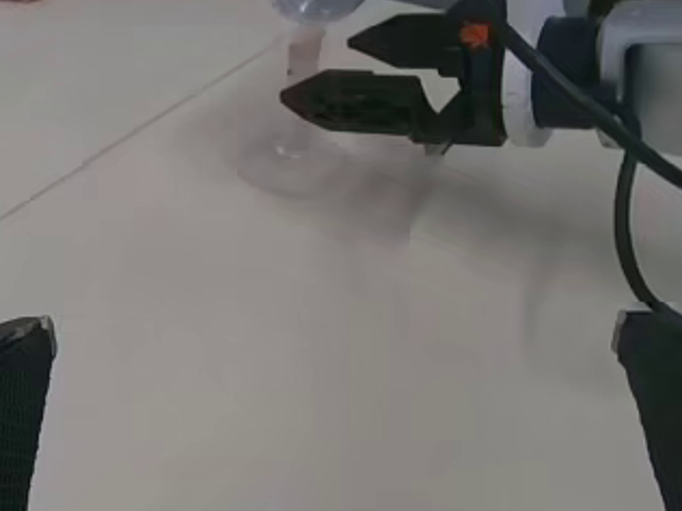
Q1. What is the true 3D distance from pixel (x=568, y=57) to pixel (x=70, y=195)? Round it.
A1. approx. 0.24 m

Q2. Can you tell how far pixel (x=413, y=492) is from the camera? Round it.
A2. approx. 0.29 m

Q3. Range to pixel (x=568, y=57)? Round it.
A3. approx. 0.35 m

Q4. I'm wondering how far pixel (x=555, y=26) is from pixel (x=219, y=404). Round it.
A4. approx. 0.20 m

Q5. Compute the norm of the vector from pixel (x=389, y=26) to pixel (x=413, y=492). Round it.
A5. approx. 0.21 m

